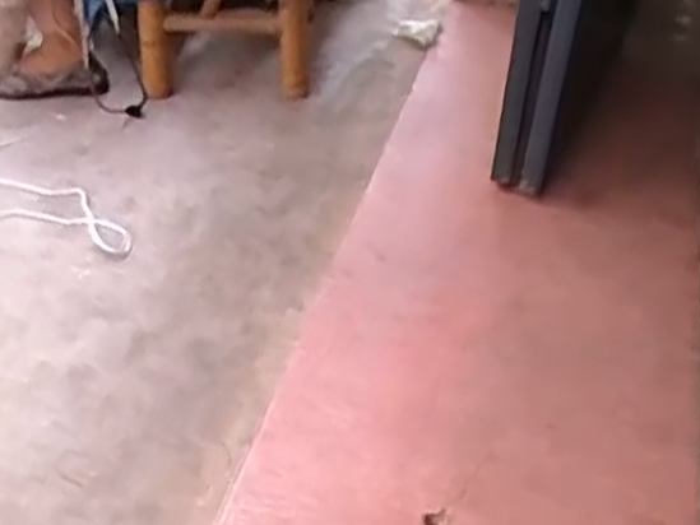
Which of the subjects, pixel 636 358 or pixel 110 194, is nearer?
pixel 636 358

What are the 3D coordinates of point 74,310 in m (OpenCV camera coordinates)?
(-0.376, 0.065, 1.302)

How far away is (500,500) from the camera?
106.2 cm

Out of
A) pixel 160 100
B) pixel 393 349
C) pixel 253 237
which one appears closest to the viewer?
pixel 393 349

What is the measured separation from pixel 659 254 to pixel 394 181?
0.421m

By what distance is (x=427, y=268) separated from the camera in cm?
140.1

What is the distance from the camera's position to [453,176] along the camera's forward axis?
5.039 ft

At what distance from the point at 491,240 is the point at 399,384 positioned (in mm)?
343

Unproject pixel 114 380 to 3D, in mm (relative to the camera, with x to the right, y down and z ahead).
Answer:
(-297, 149, 1204)

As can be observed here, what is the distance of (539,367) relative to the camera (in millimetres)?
1251

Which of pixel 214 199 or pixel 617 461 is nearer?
pixel 617 461

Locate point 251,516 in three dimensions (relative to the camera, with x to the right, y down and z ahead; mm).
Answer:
(-107, 276, 1038)

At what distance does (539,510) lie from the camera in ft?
3.486

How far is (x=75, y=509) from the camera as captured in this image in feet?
3.485

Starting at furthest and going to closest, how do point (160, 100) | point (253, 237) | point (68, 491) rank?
point (160, 100)
point (253, 237)
point (68, 491)

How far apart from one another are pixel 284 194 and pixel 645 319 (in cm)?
57.0

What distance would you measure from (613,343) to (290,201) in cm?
52.8

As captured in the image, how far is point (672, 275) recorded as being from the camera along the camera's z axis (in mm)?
1432

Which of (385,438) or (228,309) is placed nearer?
(385,438)

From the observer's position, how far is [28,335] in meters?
1.249

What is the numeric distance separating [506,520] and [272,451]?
0.273 m

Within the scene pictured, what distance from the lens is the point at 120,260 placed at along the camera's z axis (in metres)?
1.403

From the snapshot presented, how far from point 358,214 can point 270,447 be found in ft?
1.593
